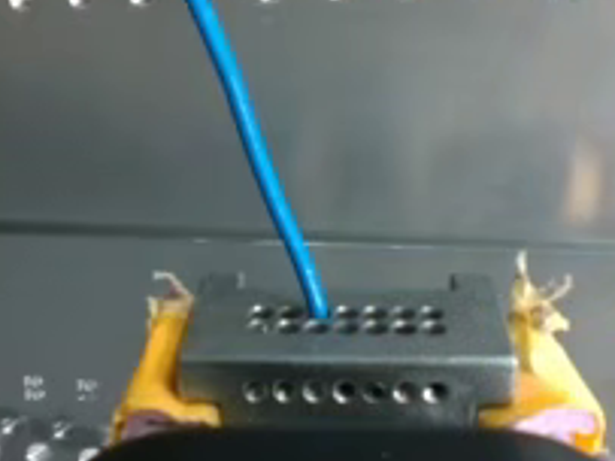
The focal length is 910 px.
I'd like the distance from the camera to the spot at (31, 25). In mm, please.
It's 288 millimeters away.
How far does the spot at (325, 107) lie from the point of view of this shot? In mm, please.
Roughly 266 millimeters.
From where the camera sits, does the spot at (422, 456) lie nearer than the spot at (140, 150)? Return a boolean.
true
the depth at the spot at (380, 168)? In mm, please.
The depth is 265 millimeters.
Checking: how far is the spot at (143, 80) from my camera right now? In mm, please.
That's 281 millimeters.
Depth reading at the spot at (131, 74)? In mm, please.
Looks like 282 millimeters.
